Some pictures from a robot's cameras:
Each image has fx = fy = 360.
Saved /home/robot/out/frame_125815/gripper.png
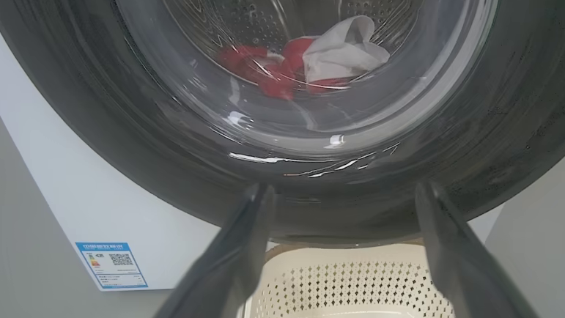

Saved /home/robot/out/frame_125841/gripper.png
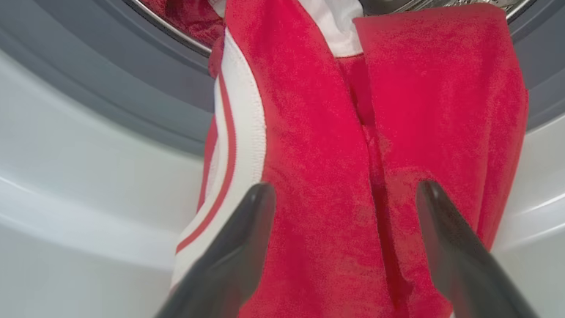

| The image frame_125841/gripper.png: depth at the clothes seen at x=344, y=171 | 0.173m |
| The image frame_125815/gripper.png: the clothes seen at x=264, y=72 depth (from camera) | 0.462m |
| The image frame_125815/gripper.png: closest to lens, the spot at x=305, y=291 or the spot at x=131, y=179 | The spot at x=131, y=179 |
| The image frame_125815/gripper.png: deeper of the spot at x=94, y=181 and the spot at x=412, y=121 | The spot at x=94, y=181 |
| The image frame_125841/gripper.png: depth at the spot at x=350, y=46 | 0.186m |
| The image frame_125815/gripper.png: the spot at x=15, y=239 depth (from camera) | 0.725m |
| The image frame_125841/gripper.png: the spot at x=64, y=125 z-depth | 0.181m |
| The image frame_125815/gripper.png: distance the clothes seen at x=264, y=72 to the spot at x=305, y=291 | 0.332m |
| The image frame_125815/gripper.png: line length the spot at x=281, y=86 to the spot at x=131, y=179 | 0.200m |
